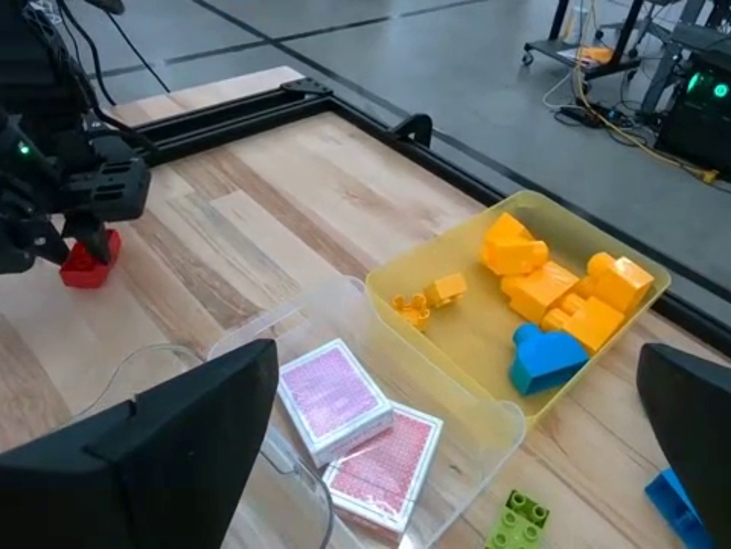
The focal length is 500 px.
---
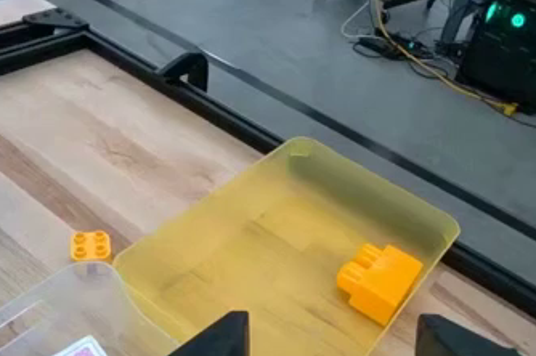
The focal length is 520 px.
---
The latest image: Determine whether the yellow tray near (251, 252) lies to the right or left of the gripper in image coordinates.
left
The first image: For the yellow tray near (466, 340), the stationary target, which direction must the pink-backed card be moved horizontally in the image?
right
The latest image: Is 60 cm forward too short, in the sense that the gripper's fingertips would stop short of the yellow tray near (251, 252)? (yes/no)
no
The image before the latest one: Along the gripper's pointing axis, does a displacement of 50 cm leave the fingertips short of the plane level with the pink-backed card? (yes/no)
no
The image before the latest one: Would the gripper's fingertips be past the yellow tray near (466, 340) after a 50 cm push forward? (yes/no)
yes
